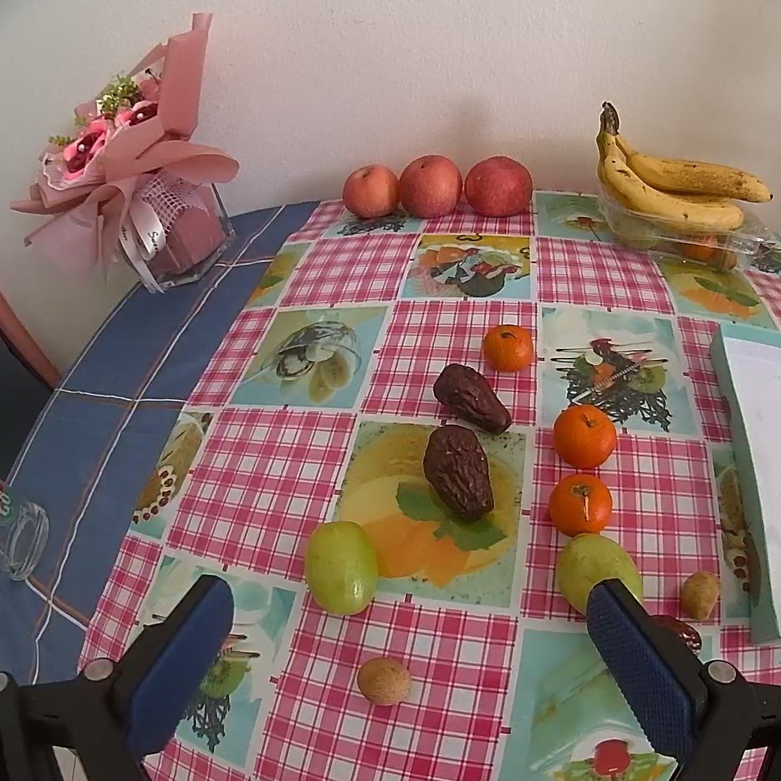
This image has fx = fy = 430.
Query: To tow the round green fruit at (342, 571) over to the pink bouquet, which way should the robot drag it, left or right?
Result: left
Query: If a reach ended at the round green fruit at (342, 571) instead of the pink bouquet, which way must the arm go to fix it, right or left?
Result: left
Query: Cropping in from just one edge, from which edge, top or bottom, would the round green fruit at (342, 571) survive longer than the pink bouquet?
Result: top
